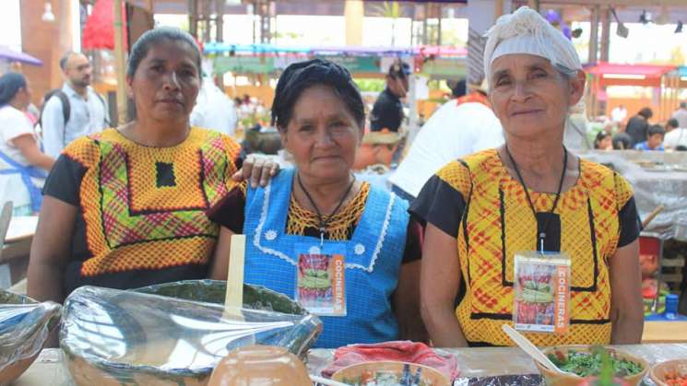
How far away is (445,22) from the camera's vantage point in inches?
792

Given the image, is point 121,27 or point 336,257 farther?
point 121,27

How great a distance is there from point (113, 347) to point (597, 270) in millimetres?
1176

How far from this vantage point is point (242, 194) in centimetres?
185

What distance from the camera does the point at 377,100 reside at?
6.05 metres

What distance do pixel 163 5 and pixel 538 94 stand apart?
8.60 m

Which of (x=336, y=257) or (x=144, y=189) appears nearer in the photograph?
(x=336, y=257)

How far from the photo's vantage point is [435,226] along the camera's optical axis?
1.67m

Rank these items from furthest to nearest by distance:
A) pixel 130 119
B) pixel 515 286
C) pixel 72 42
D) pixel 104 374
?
pixel 72 42, pixel 130 119, pixel 515 286, pixel 104 374

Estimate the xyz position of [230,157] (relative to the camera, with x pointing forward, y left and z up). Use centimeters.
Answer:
(203, 36, 11)

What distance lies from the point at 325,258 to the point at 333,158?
0.88ft

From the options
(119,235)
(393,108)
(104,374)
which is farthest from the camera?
(393,108)

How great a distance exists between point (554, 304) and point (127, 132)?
1.32 metres

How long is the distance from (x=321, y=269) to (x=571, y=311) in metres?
0.63

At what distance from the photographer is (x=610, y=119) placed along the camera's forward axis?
1614 centimetres

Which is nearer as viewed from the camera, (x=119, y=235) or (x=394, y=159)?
(x=119, y=235)

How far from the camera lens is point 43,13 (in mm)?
14555

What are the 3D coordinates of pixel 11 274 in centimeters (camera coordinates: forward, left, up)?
(338, 175, -43)

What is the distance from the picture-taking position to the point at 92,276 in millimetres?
1867

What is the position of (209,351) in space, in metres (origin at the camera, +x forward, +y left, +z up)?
(0.98, 0.20, -0.24)

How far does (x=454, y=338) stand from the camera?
5.34 feet

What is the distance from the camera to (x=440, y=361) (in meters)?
1.24

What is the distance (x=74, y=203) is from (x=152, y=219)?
0.79ft
